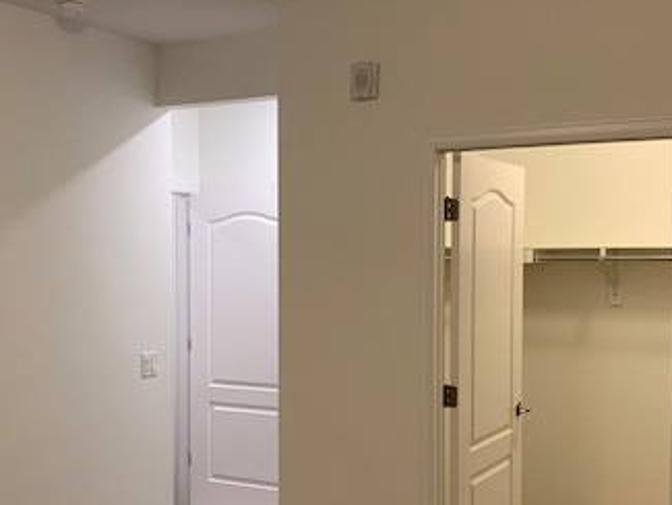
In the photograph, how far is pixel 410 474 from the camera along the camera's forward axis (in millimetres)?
3631

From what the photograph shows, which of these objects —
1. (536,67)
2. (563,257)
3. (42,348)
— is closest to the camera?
(536,67)

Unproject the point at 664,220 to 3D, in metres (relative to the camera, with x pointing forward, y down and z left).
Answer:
(5.05, -0.15, -1.62)

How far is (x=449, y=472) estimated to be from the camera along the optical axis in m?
3.68

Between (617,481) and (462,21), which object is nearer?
(462,21)

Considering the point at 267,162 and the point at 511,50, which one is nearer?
the point at 511,50

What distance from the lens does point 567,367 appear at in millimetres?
5298

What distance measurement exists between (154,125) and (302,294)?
1.41 m

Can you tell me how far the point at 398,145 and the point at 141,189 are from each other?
1518mm

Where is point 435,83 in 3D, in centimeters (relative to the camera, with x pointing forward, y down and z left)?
(361, -60, -35)

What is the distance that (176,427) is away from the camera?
5.98 m

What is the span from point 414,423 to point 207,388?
2.48 metres

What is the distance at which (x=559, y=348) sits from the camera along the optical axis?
210 inches

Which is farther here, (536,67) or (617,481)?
(617,481)

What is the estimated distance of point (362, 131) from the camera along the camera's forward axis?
3722 mm

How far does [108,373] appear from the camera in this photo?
175 inches

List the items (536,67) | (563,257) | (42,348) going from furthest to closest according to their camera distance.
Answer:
(563,257) → (42,348) → (536,67)

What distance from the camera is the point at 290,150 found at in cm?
385

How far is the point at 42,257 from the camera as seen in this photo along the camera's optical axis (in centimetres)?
407

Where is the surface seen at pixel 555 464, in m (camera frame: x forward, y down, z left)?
(5.32, 1.14, -1.17)

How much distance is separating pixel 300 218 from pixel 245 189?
1.98 m

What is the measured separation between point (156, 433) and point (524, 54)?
8.24 ft

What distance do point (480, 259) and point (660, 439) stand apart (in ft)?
6.07
